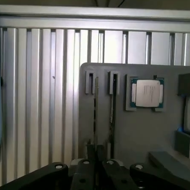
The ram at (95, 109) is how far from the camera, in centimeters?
In this image, the depth of the ram at (95, 109) is roughly 27.3 cm.
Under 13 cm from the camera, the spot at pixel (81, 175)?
yep
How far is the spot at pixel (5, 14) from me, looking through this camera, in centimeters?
The spot at pixel (5, 14) sits 26.7 cm from the camera.
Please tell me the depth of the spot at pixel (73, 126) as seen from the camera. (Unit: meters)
The camera is separated from the spot at pixel (73, 126) by 0.280 m.
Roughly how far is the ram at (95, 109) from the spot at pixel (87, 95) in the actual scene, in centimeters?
The segment joining the ram at (95, 109) and the spot at pixel (87, 95) has a length of 2.5 cm.
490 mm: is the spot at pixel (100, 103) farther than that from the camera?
nope
